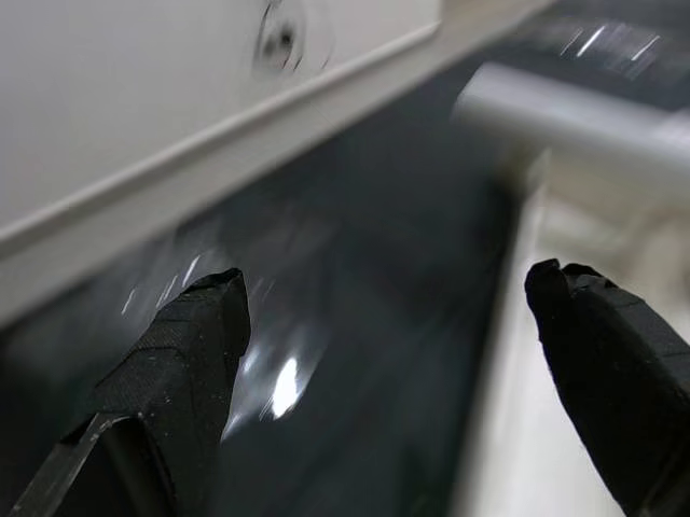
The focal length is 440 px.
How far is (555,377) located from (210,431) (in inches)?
2.73

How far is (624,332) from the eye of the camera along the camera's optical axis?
0.071m

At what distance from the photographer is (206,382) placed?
0.075 meters

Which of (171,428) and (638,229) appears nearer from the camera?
(171,428)

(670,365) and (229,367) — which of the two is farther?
(229,367)

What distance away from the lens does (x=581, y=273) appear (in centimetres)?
9.1

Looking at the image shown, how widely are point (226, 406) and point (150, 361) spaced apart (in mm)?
27

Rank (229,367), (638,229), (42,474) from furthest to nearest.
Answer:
1. (638,229)
2. (229,367)
3. (42,474)

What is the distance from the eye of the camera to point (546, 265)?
0.320 ft

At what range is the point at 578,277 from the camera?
0.291 ft

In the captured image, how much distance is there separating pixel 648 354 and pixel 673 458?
0.046ft

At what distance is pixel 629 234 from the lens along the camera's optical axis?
7.74 inches

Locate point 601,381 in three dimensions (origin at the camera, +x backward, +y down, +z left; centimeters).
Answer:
(-7.6, 2.2, -4.5)

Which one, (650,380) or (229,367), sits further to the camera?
(229,367)

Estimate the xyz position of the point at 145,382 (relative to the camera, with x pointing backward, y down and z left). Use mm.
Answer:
(-61, 18, 28)

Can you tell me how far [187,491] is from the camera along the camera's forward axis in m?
0.067

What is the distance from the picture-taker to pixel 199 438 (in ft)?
0.235

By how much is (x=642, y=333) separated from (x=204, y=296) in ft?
0.251

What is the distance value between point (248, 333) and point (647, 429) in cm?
8.1

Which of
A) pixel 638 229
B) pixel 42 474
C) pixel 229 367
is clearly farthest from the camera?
pixel 638 229

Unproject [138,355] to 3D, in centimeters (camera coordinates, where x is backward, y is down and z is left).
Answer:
(-6.6, 1.6, 3.1)

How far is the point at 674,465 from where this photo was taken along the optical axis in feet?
0.201

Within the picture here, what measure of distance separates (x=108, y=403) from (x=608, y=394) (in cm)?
7.8
